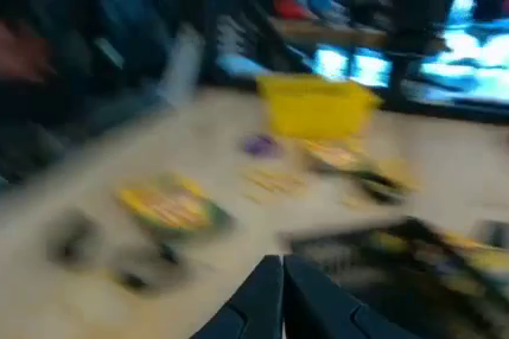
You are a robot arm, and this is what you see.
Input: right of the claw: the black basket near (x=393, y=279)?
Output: Yep
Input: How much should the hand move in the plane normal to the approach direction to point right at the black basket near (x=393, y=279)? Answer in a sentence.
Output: To line the gripper up with the black basket near (x=393, y=279) in its own frame, it should move 100 mm to the right and 100 mm down.
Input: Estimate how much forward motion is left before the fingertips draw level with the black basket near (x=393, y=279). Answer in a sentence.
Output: Only counting the approach direction, the black basket near (x=393, y=279) is forward of the fingertip plane by 171 mm.
